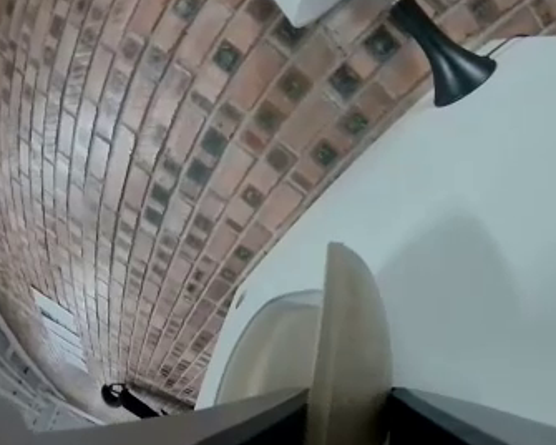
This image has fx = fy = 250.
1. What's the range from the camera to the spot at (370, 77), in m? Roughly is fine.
0.36 m.
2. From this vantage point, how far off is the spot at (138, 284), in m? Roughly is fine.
0.81 m.
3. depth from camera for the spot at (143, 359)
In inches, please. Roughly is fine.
48 in.
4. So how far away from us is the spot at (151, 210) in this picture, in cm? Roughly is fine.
62 cm.
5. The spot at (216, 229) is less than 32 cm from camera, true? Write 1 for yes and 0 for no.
0
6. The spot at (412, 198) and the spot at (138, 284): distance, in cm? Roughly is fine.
87 cm.
